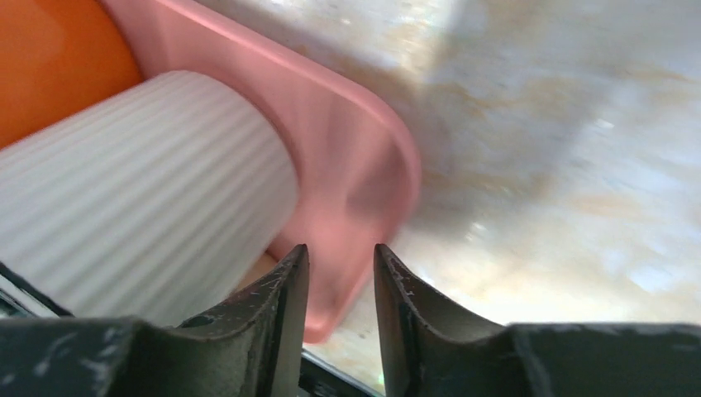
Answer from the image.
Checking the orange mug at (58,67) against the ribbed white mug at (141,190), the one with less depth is the ribbed white mug.
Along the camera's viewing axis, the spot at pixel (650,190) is 10.3 cm out.
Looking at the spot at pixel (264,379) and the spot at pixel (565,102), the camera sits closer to the spot at pixel (264,379).
